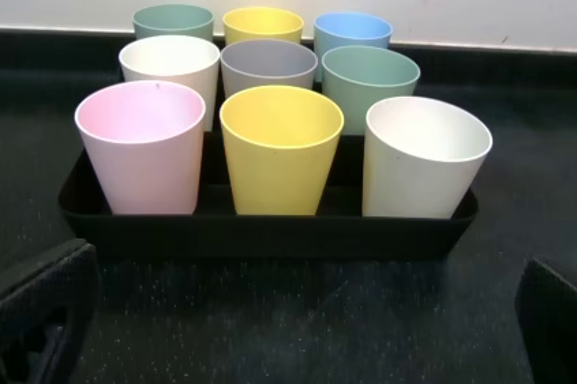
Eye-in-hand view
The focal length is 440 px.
Tell me the distance between the camera and the grey cup seen at x=269, y=66. Use cm. Roughly is fine.
37
Does a 20cm opening suffice to grasp the pink cup seen at x=142, y=146 across its width? True or false?
True
What is the Euclidean distance between the pink cup seen at x=142, y=146 and the grey cup seen at x=269, y=66 (cm)? Roughly is fine.
16
